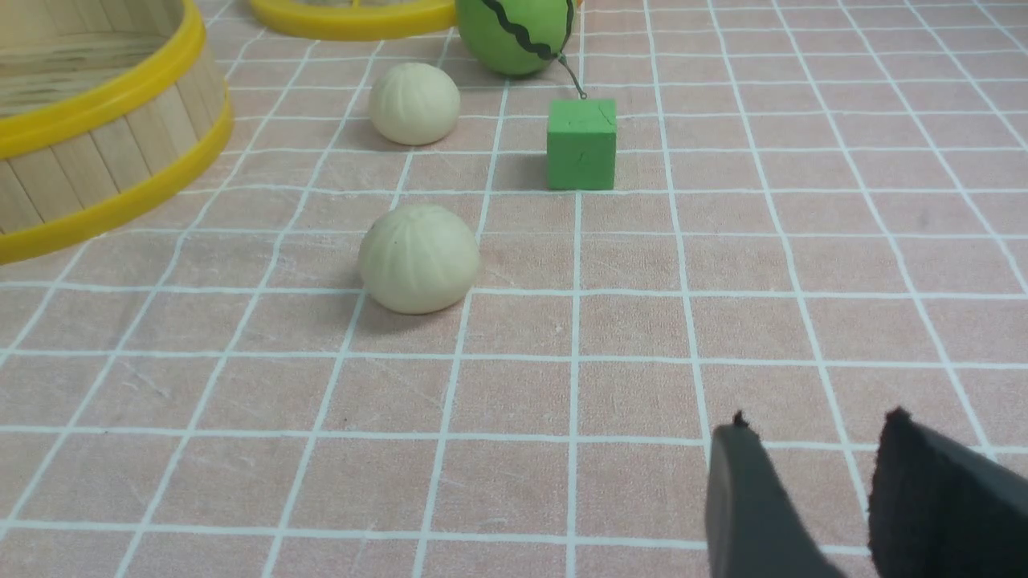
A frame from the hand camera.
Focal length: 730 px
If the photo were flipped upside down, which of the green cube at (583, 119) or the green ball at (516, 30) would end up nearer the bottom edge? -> the green ball
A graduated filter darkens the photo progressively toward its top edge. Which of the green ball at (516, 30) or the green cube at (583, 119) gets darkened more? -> the green ball
